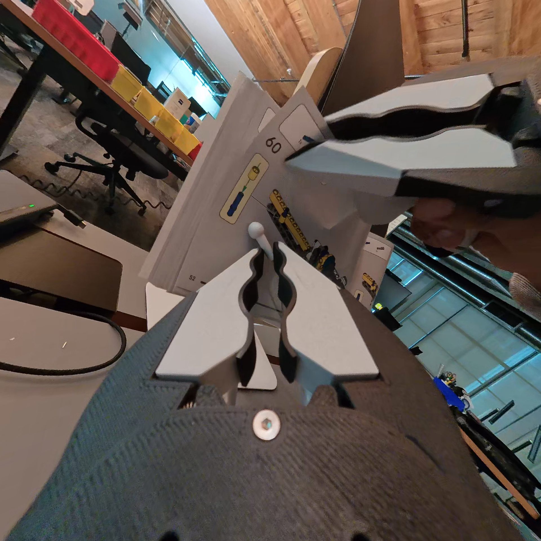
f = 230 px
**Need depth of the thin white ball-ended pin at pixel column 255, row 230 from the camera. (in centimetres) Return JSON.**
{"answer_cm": 14.1}

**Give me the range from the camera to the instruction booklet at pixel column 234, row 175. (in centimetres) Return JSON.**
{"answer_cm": 13.2}

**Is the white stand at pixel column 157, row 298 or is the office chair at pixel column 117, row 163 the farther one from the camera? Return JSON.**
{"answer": "office chair"}

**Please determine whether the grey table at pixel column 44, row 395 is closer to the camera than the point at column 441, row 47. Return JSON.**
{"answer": true}

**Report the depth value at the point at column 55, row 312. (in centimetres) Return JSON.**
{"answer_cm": 20.4}

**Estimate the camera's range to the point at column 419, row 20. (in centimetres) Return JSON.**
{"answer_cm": 251.1}

